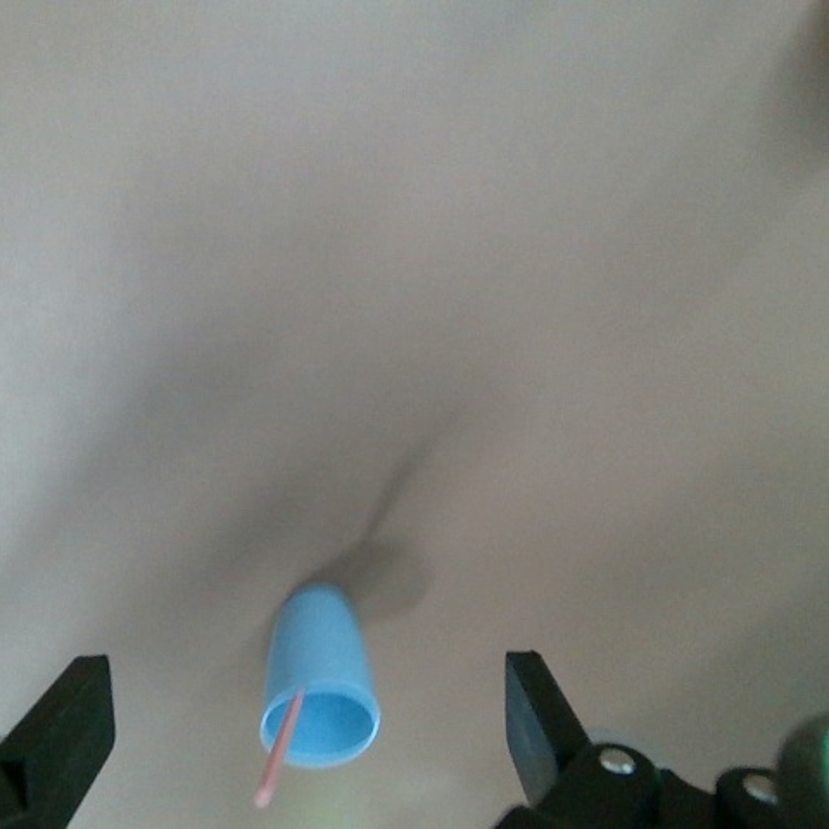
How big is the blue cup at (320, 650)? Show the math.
Real size ≈ 12.4 cm
Opposite edges: (320, 584), (320, 767)
Apparent size = 767 - 584 = 183 px
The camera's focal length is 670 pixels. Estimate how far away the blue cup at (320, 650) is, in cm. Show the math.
Distance = focal length × real size / apparent size = 670 × 12.4 / 183 = 45.4 cm
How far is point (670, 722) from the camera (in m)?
0.64
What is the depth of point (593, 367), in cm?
44.2
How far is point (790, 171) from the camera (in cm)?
39.1
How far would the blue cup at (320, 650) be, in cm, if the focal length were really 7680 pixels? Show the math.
Distance = focal length × real size / apparent size = 7680 × 12.4 / 183 = 520.4 cm
